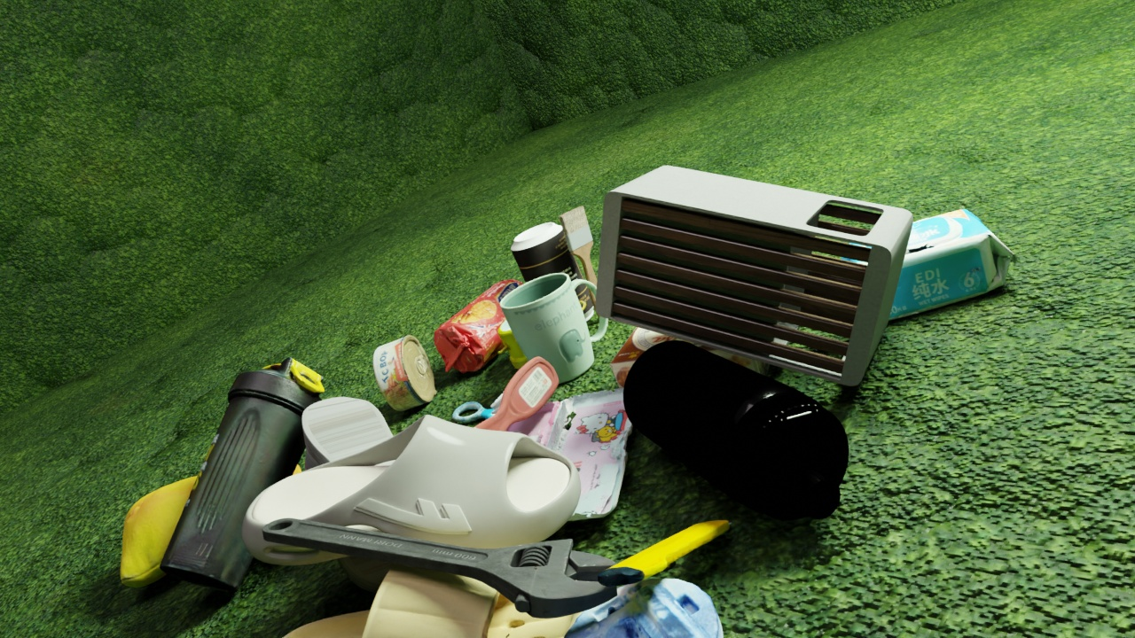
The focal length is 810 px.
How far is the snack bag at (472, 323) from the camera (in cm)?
106.8
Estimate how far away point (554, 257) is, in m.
1.007
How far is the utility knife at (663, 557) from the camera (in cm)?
49.3
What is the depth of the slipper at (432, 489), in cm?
61.1
